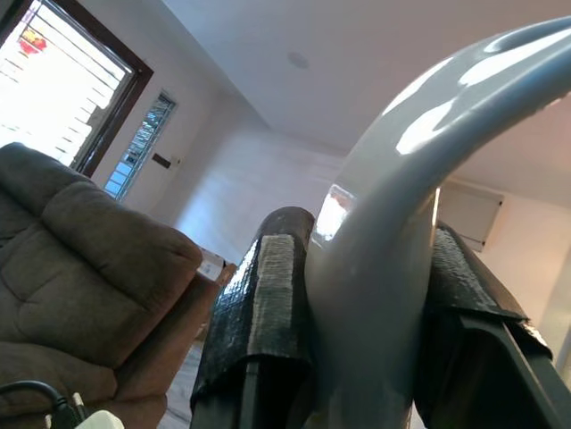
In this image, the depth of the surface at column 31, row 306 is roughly 33.3 inches.
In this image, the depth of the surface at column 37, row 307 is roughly 33.3 inches.
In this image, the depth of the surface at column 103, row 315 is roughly 33.0 inches.
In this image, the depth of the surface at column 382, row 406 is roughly 2.5 inches.
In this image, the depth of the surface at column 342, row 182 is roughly 2.4 inches.
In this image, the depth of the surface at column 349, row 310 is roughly 2.3 inches.
